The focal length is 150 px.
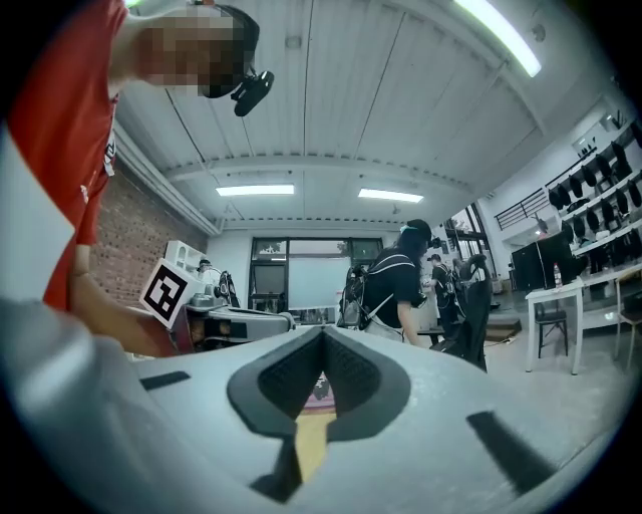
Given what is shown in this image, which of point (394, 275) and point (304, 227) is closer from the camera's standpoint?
point (394, 275)

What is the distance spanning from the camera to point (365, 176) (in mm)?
2370

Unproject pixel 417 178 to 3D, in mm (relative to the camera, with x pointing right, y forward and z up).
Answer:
(1567, 2107, 1252)

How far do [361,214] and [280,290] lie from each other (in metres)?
2.78

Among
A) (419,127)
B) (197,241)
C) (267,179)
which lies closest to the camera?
(419,127)

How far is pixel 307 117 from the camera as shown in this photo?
1.42m

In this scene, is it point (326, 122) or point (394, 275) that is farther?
point (326, 122)

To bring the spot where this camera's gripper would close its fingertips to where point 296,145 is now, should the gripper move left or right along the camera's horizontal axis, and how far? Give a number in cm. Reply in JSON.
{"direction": "left", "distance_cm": 35.0}

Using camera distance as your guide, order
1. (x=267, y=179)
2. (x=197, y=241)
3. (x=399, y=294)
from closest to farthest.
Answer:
(x=399, y=294), (x=267, y=179), (x=197, y=241)

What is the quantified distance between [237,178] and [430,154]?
3.18 meters

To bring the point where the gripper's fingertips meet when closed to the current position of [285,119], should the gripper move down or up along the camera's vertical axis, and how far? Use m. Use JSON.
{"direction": "up", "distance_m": 1.646}

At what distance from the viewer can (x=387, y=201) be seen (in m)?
3.03

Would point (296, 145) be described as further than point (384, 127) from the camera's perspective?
Yes

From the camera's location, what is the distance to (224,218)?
342.2cm

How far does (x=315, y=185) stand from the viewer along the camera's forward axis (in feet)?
8.48

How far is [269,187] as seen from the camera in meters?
2.02

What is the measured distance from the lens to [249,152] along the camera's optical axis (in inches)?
70.81

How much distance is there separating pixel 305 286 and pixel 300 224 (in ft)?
5.19

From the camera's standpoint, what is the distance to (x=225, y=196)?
2642mm

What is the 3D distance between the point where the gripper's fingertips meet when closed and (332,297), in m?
3.78

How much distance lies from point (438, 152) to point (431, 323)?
354.3 centimetres

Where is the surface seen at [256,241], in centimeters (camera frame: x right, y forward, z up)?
(-181.6, 392.6, 34.3)

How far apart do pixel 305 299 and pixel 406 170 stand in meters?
3.46

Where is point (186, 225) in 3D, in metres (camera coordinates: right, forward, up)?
(-2.977, 2.606, 0.623)

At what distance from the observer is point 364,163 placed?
203.9 cm

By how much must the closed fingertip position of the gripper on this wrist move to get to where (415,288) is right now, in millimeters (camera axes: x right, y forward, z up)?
(537, 667, -145)

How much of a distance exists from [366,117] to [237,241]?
3.74 metres
